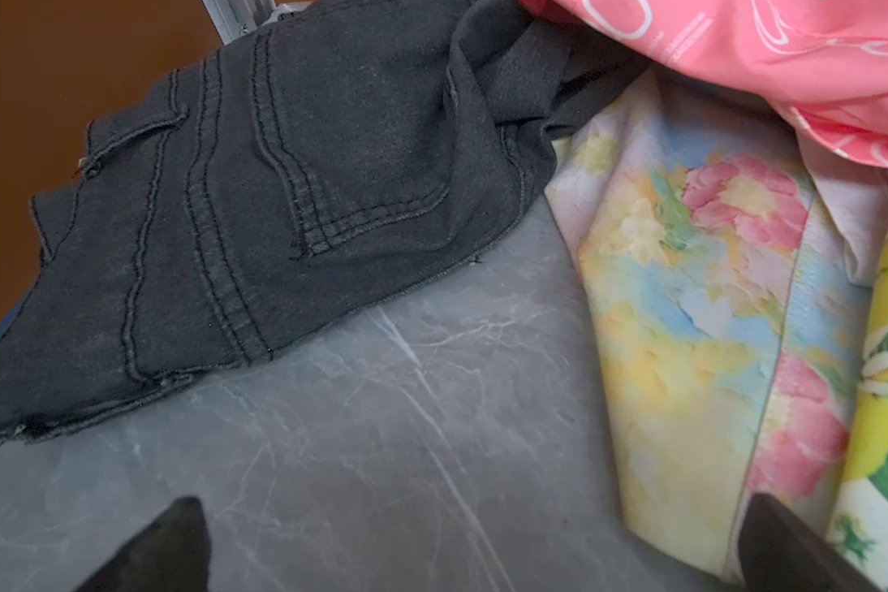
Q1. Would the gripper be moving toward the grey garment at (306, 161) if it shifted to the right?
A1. No

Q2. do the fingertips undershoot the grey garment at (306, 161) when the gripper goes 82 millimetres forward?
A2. Yes

